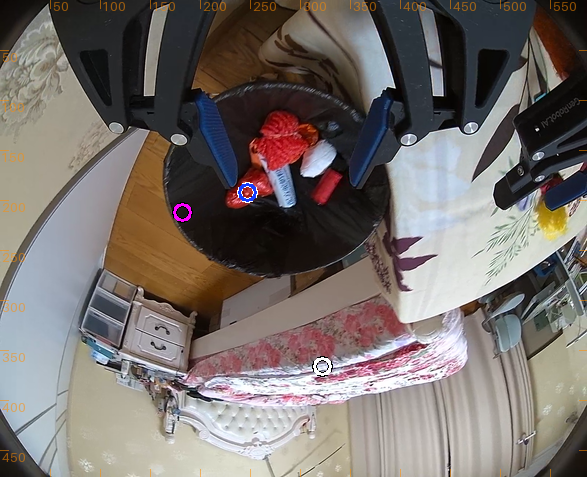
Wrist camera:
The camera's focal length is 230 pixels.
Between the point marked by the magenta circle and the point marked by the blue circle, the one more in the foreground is the point marked by the magenta circle.
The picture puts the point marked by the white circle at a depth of 74.6 centimetres.
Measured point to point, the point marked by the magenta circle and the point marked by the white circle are 74.0 centimetres apart.
